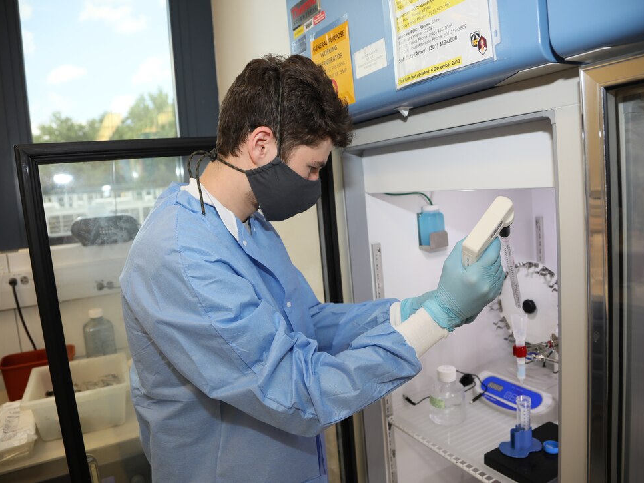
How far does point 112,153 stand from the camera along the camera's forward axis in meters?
1.17

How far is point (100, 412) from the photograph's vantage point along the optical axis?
4.64 feet

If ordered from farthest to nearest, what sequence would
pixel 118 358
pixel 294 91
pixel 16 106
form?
1. pixel 16 106
2. pixel 118 358
3. pixel 294 91

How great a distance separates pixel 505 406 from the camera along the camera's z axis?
1.51 meters

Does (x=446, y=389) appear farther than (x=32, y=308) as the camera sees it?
No

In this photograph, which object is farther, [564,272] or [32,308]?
[32,308]

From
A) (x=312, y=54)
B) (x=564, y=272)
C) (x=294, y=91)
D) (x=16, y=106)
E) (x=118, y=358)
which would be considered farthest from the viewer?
(x=16, y=106)

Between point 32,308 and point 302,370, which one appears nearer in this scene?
point 302,370

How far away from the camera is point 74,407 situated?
1.19 metres

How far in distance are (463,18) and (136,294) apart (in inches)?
29.9

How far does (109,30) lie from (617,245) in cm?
227

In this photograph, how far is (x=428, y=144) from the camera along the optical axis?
1.11 metres

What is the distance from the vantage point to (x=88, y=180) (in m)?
1.35

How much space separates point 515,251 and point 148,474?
1424 millimetres

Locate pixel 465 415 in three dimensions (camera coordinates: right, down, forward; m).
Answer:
(0.46, 0.56, 1.51)

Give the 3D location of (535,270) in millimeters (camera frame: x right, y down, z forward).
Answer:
(643, 88, 1413)

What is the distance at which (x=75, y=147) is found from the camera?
3.71ft

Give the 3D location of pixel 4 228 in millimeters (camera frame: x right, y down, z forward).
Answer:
(-1342, -56, 2011)

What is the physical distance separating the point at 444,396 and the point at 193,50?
74.3 inches

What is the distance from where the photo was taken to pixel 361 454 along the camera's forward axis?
1527 mm

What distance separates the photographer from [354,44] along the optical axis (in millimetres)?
1049

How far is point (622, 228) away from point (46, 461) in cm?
170

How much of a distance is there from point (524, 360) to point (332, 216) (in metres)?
0.70
